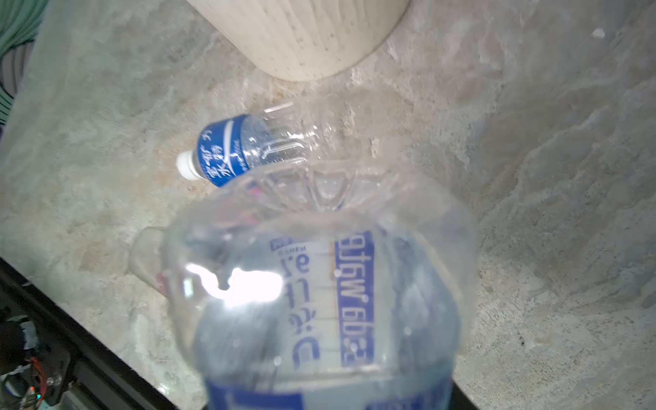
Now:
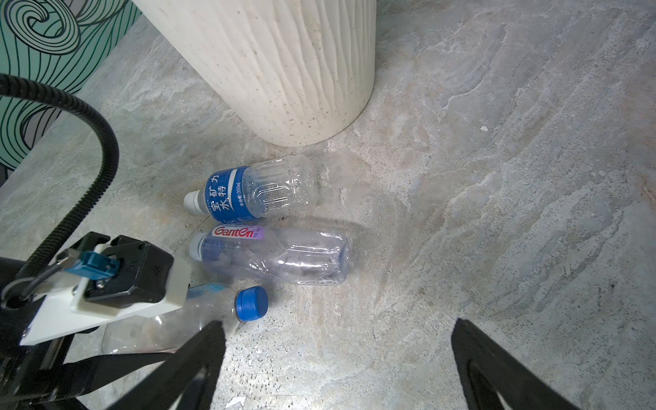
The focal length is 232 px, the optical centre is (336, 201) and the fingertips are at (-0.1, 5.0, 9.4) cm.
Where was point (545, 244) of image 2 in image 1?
out of view
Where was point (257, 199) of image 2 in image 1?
[263, 161]
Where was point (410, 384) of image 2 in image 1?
[458, 376]
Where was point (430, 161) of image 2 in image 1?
[503, 93]
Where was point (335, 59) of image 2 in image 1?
out of view
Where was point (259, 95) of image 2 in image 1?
[250, 2]
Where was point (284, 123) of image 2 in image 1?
[291, 47]
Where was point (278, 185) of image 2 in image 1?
[288, 142]
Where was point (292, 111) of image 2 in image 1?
[300, 25]
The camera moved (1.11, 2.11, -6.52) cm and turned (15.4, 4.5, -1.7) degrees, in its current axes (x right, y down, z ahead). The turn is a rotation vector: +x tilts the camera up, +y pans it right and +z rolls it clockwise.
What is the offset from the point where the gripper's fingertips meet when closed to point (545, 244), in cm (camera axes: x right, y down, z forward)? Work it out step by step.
Match in image 1: out of view, so can't triangulate
Depth ≈ 23.5 cm
Right of the camera ≈ 21.1 cm
Down from the camera ≈ 4.1 cm
From the fingertips = (right, down, depth) − fingertips = (21.1, 4.1, 23.5) − (-0.1, 5.0, 9.4) = (21.2, -0.9, 14.1) cm
Between the fingers? no
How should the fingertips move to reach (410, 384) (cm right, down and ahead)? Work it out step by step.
Match in image 1: (458, 376)
Lens distortion: small
Without the rotation = (458, 376) rotated by (-15.4, -4.5, 1.7) degrees = (460, 495)
Disparity in y = 495 − 384 = 111 px
Pixels from centre = 495 − 201 = 294 px
Depth = (focal length × move down − pixels from centre × move ahead) / disparity = (232 × 2.11 − 294 × (-6.52)) / 111 = (489.52 − (-1916.88)) / 111 = 2406.4 / 111 = 21.7 cm
Right of the camera ≈ 6.9 cm
Down from the camera ≈ 16.1 cm
From the fingertips = (right, down, depth) − fingertips = (6.9, 16.1, 21.7) − (-0.1, 5.0, 9.4) = (7.0, 11.1, 12.3) cm
Between the fingers? no
